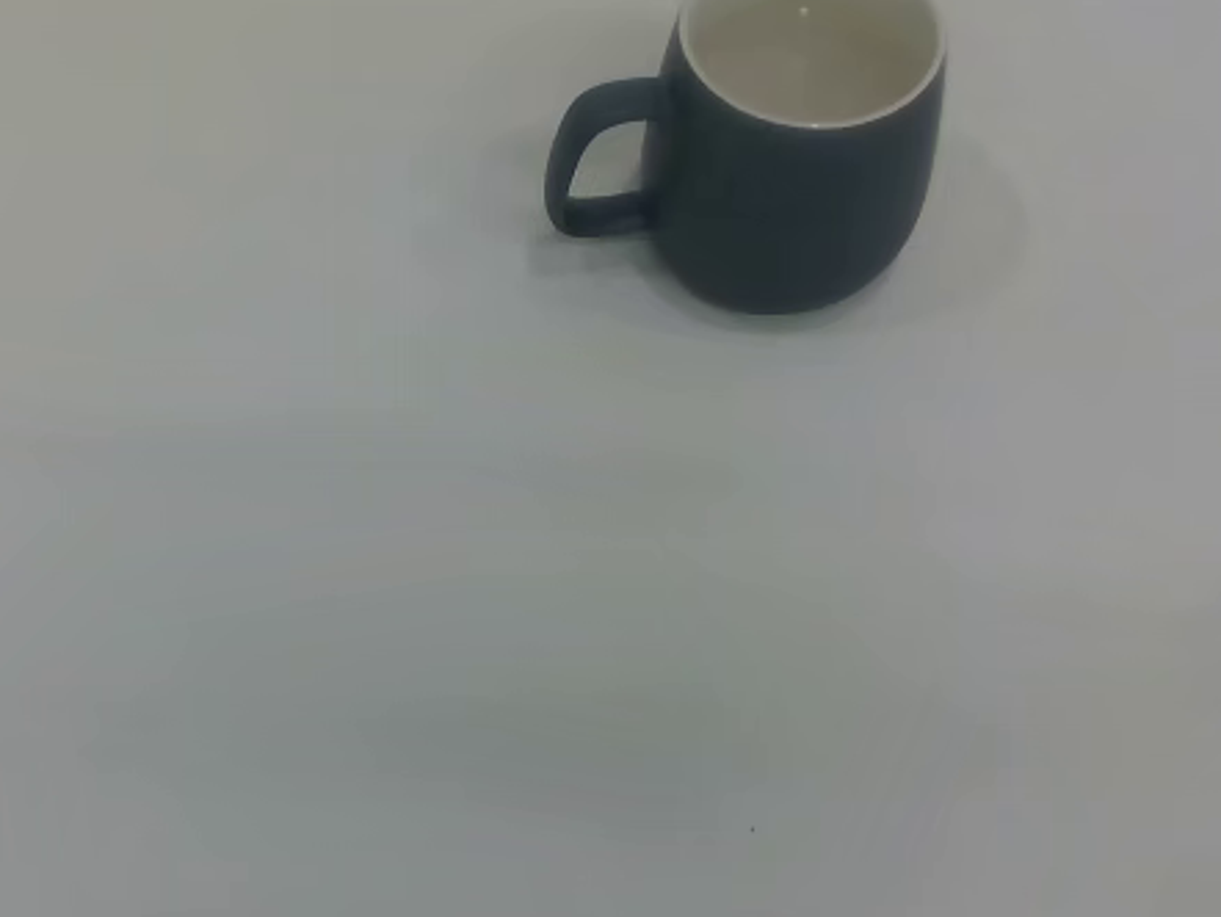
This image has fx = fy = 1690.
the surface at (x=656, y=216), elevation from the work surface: 2.4 cm.
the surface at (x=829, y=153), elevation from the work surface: 7.8 cm.
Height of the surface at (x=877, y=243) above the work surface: 2.9 cm.
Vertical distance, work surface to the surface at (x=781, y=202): 5.9 cm.
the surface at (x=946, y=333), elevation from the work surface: 0.0 cm.
